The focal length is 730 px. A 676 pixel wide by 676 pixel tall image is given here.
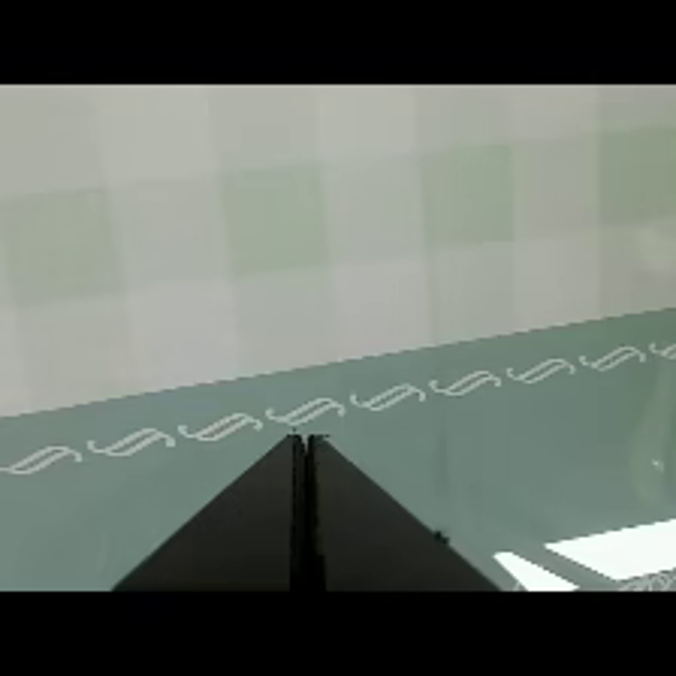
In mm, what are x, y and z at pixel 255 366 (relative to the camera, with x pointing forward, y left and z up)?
(290, 24, -7)

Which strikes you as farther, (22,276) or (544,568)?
(544,568)

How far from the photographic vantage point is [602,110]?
30.3 cm

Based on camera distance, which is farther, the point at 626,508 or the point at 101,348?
the point at 626,508

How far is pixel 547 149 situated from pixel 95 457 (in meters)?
0.222

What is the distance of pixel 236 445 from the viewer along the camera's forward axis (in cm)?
29.4

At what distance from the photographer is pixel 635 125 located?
308mm

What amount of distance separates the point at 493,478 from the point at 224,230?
160 mm

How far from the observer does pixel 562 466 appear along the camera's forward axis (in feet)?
1.083

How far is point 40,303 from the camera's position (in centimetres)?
26.7

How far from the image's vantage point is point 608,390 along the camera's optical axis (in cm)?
32.9

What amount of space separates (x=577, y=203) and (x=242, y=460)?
178 millimetres

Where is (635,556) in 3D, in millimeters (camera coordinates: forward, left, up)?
(348, -154, -100)

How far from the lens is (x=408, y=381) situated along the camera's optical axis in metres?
0.306

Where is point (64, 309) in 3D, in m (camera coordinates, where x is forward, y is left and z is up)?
(0.269, 0.093, 0.015)

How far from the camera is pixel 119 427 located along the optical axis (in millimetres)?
282

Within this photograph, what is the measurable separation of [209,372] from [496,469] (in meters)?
0.135

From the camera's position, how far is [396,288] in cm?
29.7

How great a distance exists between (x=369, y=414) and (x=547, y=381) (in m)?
0.083

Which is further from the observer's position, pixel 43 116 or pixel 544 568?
pixel 544 568

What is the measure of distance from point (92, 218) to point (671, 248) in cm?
24.7
